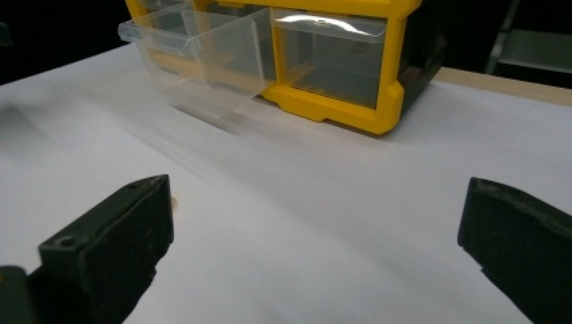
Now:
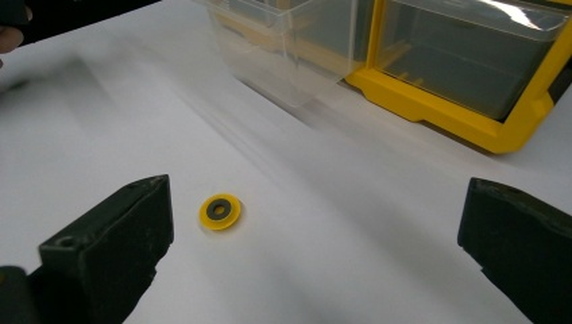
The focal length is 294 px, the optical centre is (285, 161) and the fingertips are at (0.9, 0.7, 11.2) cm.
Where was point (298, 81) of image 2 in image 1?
[219, 101]
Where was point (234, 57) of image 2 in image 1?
[165, 89]
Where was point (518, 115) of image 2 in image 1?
[382, 101]
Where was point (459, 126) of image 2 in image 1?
[350, 118]
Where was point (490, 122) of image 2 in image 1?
[369, 110]
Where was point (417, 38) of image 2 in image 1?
[319, 60]
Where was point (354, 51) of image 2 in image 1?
[263, 72]
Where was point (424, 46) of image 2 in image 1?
[326, 66]
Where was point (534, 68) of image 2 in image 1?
[380, 65]
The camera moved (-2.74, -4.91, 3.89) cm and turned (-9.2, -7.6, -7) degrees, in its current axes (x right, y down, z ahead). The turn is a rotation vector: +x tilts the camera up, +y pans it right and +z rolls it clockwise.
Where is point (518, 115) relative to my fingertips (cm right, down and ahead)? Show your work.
Same point in image 1: (382, 101)
Lens distortion: small
With the camera's turn undone = (382, 101) rotated by (9.2, 7.6, 7) degrees = (444, 61)
Shift in x = 444 - 518 = -74 px
Pixels from centre = 444 - 285 = 159 px
Depth = (focal length * move right - pixels from centre * move ahead) / shift = (294 * (-2.74) - 159 * 3.89) / (-74) = (-805.56 - 618.51) / (-74) = -1424.07 / (-74) = 19.2 cm
Right of the camera: about 15.4 cm
Down from the camera: about -3.1 cm
Offset = (right, down, depth) - fingertips = (15.4, -3.1, 19.2) - (0.9, 0.7, 11.2) = (14.5, -3.8, 8.0) cm
Between the fingers? no
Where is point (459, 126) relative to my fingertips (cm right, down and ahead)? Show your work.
Same point in image 1: (350, 118)
Lens distortion: small
With the camera's turn undone = (350, 118) rotated by (9.2, 7.6, 7) degrees = (404, 77)
Shift in x = 404 - 459 = -55 px
Pixels from centre = 404 - 285 = 119 px
Depth = (focal length * move right - pixels from centre * move ahead) / shift = (294 * (-2.74) - 119 * 3.89) / (-55) = (-805.56 - 462.91) / (-55) = -1268.47 / (-55) = 23.1 cm
Right of the camera = (x - centre x) * depth / focal length = (459 - 285) * 23.1 / 294 = 13.7 cm
Down from the camera = (y - centre y) * depth / focal length = (126 - 161) * 23.1 / 294 = -2.8 cm
Offset = (right, down, depth) - fingertips = (13.7, -2.8, 23.1) - (0.9, 0.7, 11.2) = (12.8, -3.5, 11.9) cm
Between the fingers? no
